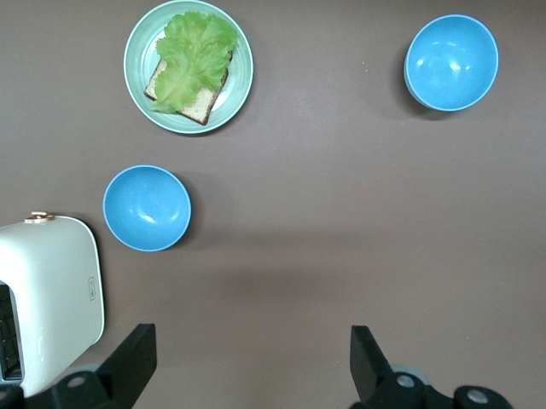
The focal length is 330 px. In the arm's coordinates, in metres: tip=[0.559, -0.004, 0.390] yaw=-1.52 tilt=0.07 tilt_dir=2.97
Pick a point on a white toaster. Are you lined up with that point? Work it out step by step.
White toaster: pixel (51, 298)
Where the gripper would land: (273, 208)
Gap right in the image ~ -0.298 m
Gap up in the image ~ -0.097 m
Image right, in the arm's axes = (cos(yaw), sin(yaw)) = (cos(-1.52), sin(-1.52)) = (0.051, -0.999)
Image up, in the arm's axes = (-sin(yaw), cos(yaw)) = (0.999, 0.051)
Move = gap right * image right + gap up * image up = -0.298 * (0.051, -0.999) + (-0.097) * (0.999, 0.051) = (-0.112, 0.293) m
New position = tip + move = (0.559, -0.004) + (-0.112, 0.293) = (0.447, 0.289) m
Distance to move = sqrt((-0.112)**2 + 0.293**2) = 0.314 m
Lined up (within 0.02 m)? 0.314 >= 0.02, so no
